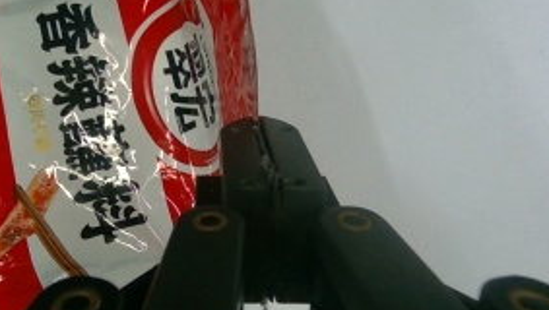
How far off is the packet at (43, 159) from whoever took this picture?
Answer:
16.6 cm
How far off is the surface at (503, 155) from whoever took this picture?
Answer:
20.0 cm
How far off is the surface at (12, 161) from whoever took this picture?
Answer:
16.3 cm
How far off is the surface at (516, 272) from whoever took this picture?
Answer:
19.1 cm
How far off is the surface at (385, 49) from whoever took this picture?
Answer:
20.4 cm
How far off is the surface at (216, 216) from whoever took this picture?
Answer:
7.7 cm
